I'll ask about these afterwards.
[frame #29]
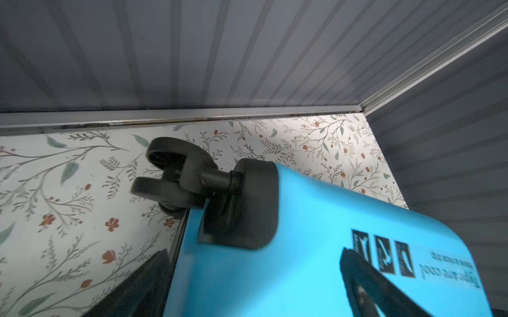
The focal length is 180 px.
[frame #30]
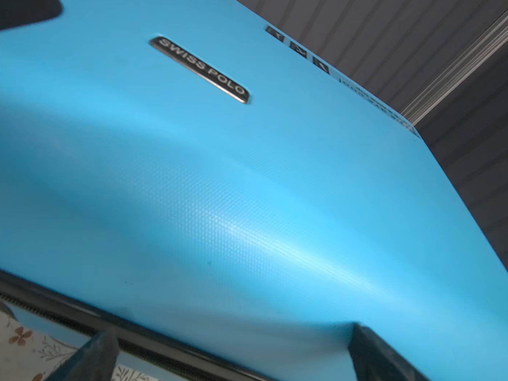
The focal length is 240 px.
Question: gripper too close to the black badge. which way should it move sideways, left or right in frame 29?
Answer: left

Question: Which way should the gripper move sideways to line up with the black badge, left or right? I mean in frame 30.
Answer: left

